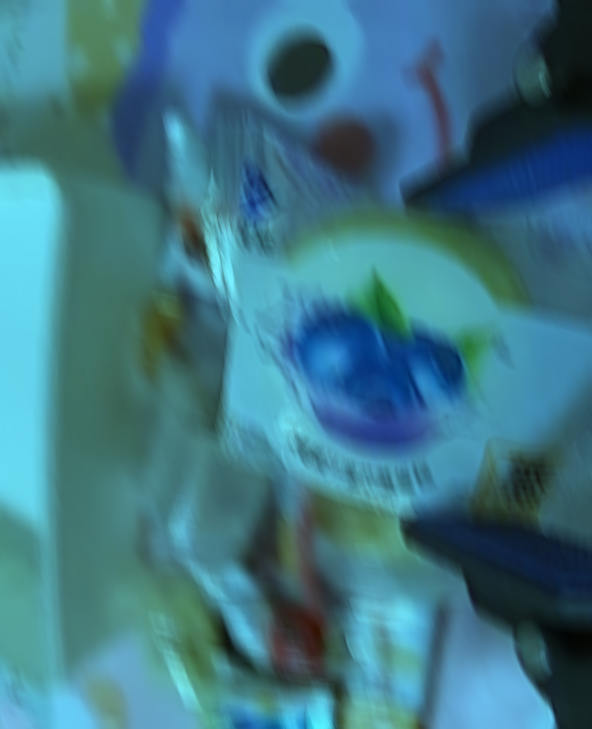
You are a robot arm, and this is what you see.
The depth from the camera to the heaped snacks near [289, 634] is 281 mm.
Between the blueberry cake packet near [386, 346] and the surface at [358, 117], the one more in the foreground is the blueberry cake packet near [386, 346].
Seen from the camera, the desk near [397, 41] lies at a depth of 257 mm.
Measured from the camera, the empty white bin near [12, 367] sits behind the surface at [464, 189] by 328 mm.
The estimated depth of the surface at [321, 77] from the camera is 279 mm.
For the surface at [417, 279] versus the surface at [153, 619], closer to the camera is the surface at [417, 279].
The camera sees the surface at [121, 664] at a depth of 409 mm.
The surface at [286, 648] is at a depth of 282 mm.
